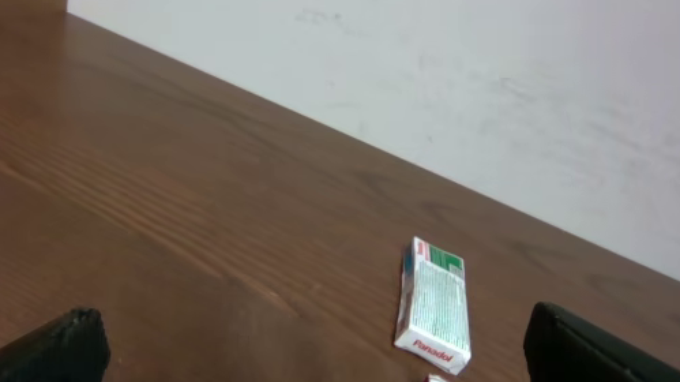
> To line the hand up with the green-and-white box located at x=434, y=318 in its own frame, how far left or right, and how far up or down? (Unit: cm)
Right by 9.5 centimeters; down by 16.7 centimeters
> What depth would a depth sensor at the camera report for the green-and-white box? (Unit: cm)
32.4 centimeters
